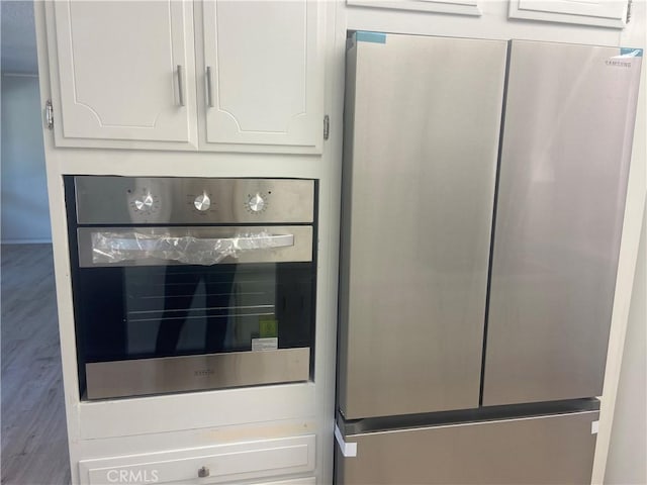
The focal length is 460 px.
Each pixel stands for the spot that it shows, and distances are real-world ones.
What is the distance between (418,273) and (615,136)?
70 centimetres

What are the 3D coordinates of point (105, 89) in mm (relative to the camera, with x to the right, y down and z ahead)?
(-554, -390, 1183)

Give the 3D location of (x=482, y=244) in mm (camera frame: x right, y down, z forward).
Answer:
(455, 4, 1328)

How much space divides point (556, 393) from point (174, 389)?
3.87 ft

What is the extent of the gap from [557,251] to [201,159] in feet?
3.49

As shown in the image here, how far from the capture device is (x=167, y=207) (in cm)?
127

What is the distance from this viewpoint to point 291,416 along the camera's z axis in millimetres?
1452

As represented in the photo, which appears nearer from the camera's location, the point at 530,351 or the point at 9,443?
the point at 530,351

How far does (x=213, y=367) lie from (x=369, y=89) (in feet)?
2.97

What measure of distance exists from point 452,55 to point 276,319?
89 cm

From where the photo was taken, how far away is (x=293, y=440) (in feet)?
4.78

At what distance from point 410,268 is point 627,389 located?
98 cm

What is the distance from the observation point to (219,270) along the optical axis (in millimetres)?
1338

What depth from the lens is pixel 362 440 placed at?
134 centimetres

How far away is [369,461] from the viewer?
53.6 inches

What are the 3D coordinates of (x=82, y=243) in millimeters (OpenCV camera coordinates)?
(-643, 1, 1239)

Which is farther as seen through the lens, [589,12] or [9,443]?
[9,443]

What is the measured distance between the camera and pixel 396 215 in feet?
4.17

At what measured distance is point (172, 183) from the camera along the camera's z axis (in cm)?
126

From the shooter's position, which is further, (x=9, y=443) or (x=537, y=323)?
(x=9, y=443)

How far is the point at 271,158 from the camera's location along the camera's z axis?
131cm
